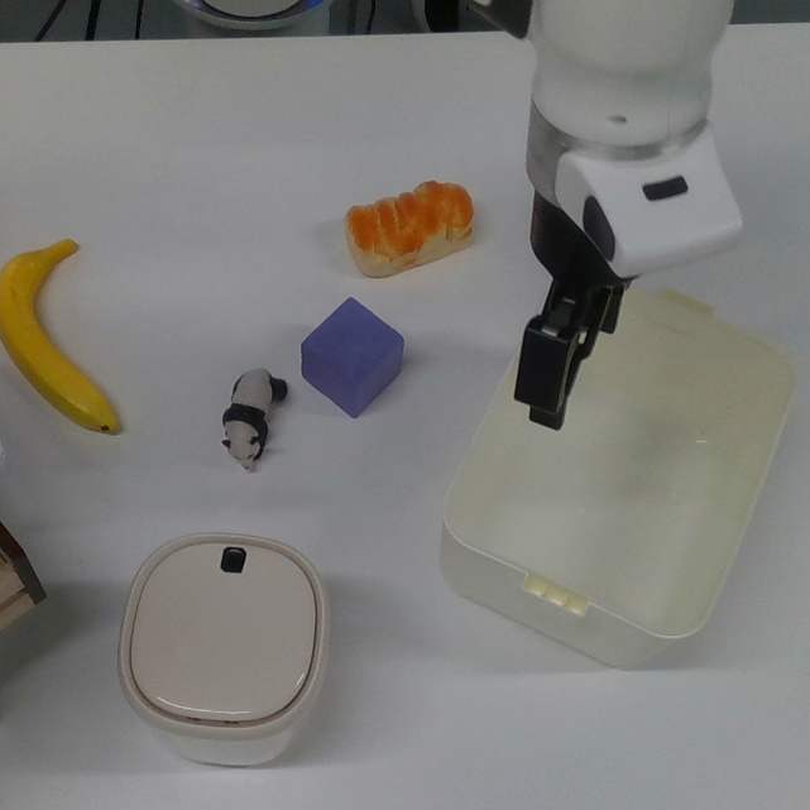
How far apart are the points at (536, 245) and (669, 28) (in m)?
0.16
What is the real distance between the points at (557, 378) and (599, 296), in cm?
5.7
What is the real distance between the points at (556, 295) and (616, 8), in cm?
18.6
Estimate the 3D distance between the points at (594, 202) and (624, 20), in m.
0.09
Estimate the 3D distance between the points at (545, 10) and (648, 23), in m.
0.06
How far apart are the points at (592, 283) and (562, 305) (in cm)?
2.5
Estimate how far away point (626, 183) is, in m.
0.55
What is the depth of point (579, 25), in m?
0.50
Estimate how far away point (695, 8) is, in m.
0.49
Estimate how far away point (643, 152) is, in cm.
54.4
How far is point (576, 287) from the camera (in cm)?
63.0
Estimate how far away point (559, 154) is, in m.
0.56
